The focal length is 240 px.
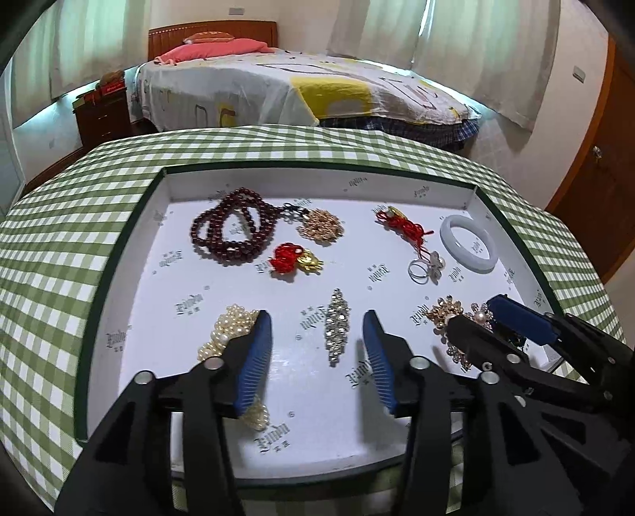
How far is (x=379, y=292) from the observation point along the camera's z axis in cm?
15.9

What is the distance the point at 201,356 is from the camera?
112 millimetres

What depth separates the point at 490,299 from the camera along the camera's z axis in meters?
0.16

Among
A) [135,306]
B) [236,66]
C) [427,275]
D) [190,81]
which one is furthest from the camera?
[190,81]

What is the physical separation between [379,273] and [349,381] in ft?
0.26

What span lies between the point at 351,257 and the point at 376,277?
24 millimetres

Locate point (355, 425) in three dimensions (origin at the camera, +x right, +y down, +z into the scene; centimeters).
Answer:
(1.9, 8.5, 10.2)

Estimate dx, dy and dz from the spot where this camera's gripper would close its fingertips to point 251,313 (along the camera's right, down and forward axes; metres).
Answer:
(-0.038, -0.002, 0.004)

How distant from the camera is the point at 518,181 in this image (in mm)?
1130

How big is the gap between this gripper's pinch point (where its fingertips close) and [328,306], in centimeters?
1.9

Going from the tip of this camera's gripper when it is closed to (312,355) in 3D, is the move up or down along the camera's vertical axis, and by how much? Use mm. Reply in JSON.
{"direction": "down", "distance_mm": 19}

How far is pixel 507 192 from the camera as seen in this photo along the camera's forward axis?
0.39m

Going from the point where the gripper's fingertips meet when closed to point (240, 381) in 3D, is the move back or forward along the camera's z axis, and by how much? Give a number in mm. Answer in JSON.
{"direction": "back", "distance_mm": 61}

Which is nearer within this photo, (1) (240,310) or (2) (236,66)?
(1) (240,310)

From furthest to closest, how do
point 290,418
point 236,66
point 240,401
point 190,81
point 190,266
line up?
point 190,81, point 236,66, point 190,266, point 290,418, point 240,401

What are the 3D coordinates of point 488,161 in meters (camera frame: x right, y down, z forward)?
(1.124, -0.626, 1.232)

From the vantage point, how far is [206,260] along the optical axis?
15.6 cm

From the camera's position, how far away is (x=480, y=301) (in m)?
0.17

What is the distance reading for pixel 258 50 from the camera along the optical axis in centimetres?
141.4

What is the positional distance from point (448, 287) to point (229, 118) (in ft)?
1.91

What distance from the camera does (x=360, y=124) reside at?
0.50 m

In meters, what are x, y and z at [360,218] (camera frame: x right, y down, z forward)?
(0.037, -0.032, 0.206)

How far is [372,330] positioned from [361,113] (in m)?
0.52

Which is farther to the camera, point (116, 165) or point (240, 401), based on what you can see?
point (116, 165)

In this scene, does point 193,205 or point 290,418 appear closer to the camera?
point 290,418

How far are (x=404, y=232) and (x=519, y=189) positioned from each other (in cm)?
162.5

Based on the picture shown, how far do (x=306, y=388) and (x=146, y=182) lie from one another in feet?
0.83
